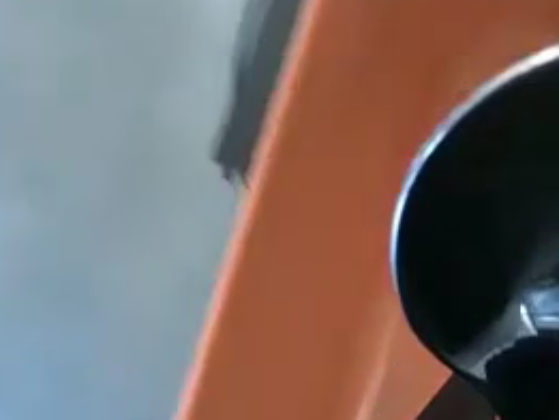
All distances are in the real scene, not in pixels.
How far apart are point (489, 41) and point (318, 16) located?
0.063 m

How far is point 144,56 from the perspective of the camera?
4.099ft

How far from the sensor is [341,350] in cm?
19.2

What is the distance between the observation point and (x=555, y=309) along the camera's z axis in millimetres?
73

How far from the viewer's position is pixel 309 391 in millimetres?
188

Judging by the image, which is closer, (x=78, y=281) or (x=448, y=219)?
(x=448, y=219)

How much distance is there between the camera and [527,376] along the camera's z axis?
0.074 metres

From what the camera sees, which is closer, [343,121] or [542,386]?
[542,386]

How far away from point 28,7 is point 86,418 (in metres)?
0.714

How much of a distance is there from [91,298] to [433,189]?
126.7cm

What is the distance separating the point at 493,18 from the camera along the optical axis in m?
0.167

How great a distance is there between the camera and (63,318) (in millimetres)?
1308

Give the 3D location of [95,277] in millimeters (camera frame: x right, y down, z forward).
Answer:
(-306, 119, 1283)

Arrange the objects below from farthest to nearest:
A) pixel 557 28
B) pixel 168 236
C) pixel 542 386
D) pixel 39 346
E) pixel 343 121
pixel 39 346 → pixel 168 236 → pixel 557 28 → pixel 343 121 → pixel 542 386

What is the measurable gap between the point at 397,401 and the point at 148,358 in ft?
3.597

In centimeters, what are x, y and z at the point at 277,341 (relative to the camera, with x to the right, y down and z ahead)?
(0.0, 3.1, 16.3)

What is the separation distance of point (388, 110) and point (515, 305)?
97 millimetres

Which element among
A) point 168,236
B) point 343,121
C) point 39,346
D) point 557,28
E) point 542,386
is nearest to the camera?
point 542,386

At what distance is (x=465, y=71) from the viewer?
18.1 cm

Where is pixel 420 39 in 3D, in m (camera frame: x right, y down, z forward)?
(0.033, -0.039, 0.161)

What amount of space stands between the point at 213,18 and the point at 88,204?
0.381 metres

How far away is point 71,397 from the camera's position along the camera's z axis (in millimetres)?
1302

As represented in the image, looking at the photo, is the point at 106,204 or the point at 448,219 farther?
the point at 106,204
